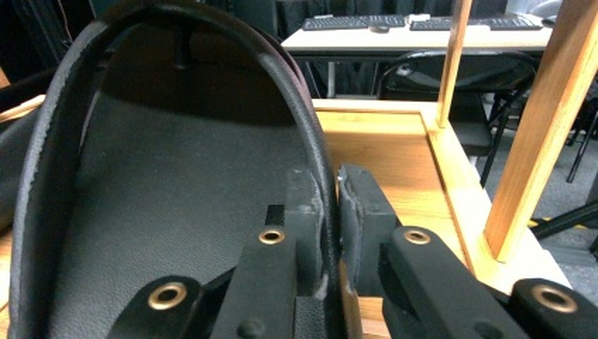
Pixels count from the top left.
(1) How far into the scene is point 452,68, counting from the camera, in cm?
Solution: 22.6
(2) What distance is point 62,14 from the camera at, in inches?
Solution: 45.7
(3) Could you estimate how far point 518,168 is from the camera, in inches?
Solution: 4.7
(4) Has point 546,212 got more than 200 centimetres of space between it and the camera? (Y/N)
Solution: N
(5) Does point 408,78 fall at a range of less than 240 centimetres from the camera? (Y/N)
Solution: Y
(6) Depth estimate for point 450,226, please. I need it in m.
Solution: 0.157
